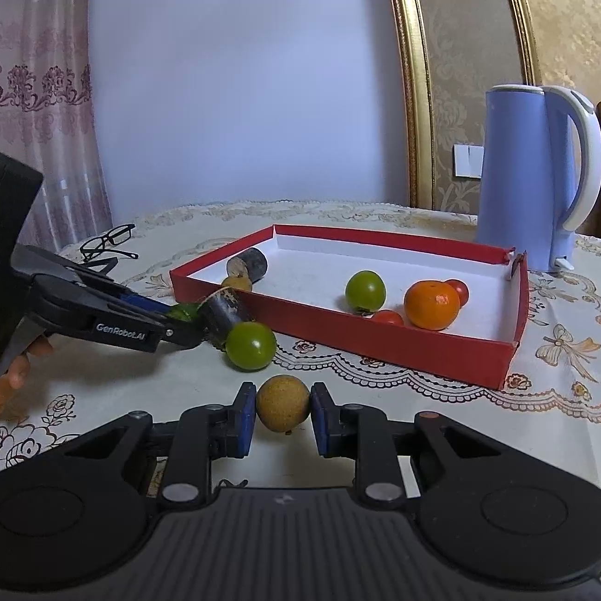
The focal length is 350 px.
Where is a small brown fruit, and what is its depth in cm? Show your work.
Location: (282, 399)
Edges: (282, 374), (282, 432)
Apparent size = 432 - 374 = 58 px
Real size ≈ 2.3 cm
Depth = focal length × real size / apparent size = 350 × 2.3 / 58 = 13.9 cm
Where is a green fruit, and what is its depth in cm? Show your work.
Location: (252, 343)
Edges: (225, 346), (276, 346)
Apparent size = 276 - 225 = 51 px
Real size ≈ 3.5 cm
Depth = focal length × real size / apparent size = 350 × 3.5 / 51 = 24.0 cm
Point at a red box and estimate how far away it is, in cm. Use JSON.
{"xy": [500, 291], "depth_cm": 29.6}
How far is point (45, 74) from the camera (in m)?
0.91
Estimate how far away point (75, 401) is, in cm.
21.8
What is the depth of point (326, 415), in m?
0.10
